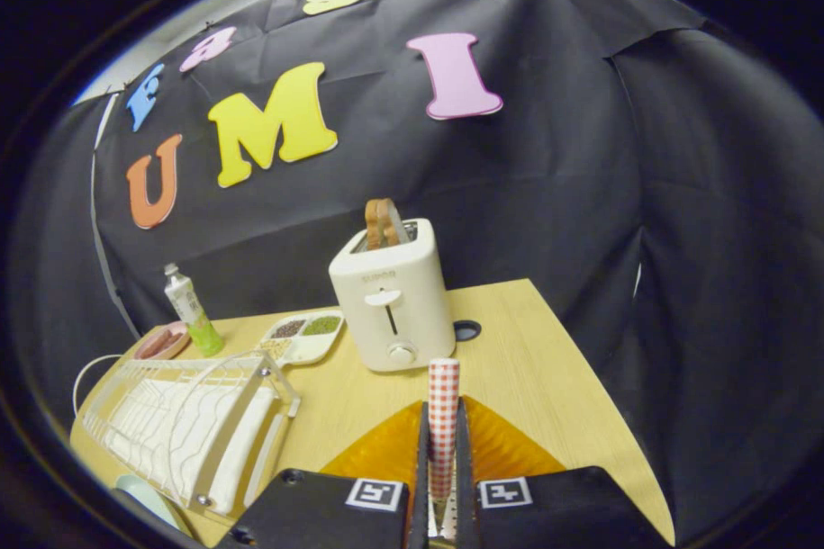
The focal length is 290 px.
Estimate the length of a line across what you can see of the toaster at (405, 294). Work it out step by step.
Real size ≈ 11.9 cm
Edges: (341, 308), (444, 287)
Size in the image = √((444 − 341)² + (308 − 287)²) = 105 px
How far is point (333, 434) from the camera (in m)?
0.251
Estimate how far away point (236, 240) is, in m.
0.580
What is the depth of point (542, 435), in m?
0.218
